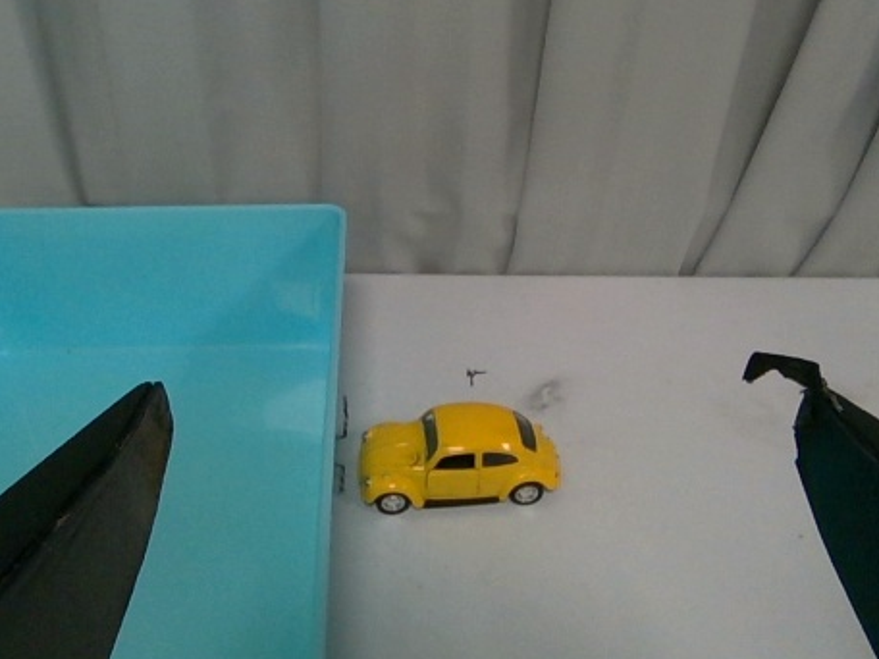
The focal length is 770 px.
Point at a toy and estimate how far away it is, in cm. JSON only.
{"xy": [469, 451], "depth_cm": 38.4}
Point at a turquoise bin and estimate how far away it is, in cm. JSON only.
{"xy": [10, 322], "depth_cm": 48.3}
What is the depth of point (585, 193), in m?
0.522
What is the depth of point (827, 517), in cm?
9.2
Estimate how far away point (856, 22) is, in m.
0.452
